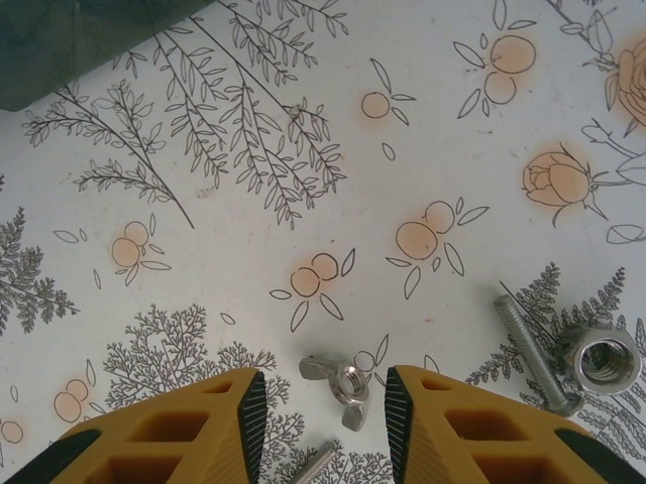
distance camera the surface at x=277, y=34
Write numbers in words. twelve centimetres
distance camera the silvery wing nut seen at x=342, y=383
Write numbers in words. twelve centimetres
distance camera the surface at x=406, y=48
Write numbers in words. twelve centimetres
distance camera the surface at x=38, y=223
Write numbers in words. fourteen centimetres
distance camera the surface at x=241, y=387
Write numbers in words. eight centimetres
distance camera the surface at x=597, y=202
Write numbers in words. twelve centimetres
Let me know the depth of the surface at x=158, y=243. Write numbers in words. thirteen centimetres
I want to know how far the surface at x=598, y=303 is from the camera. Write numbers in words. twelve centimetres
